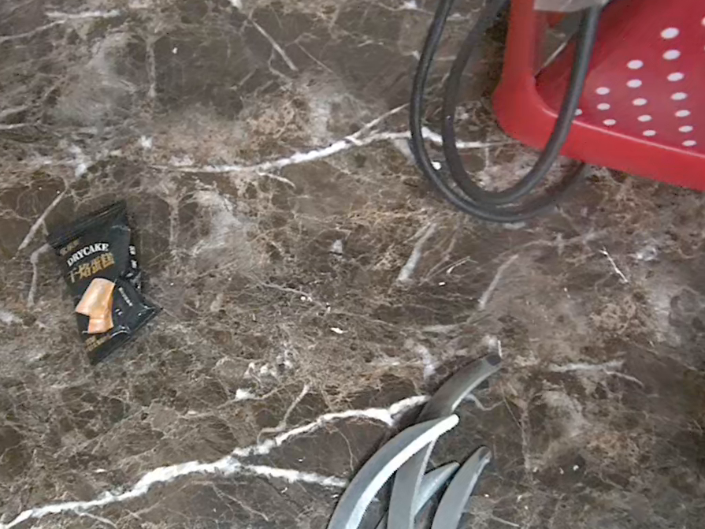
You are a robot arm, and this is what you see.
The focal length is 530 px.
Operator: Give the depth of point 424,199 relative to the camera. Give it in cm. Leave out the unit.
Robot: 36.0
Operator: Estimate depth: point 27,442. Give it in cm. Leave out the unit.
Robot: 28.4
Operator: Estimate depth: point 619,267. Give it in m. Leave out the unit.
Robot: 0.375
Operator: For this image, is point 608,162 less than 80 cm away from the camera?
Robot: yes
